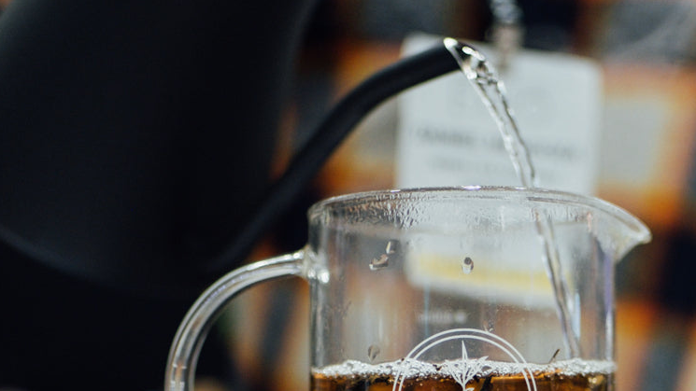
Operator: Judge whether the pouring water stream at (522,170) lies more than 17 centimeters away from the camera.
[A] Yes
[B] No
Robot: A
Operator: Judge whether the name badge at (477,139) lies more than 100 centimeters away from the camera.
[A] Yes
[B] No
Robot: B
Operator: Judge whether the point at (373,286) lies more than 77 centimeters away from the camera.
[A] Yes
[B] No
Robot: B
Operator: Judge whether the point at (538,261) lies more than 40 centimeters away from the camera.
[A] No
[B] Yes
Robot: A
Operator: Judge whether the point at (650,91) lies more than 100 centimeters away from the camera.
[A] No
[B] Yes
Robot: A
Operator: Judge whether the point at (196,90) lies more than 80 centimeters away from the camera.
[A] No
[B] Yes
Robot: A
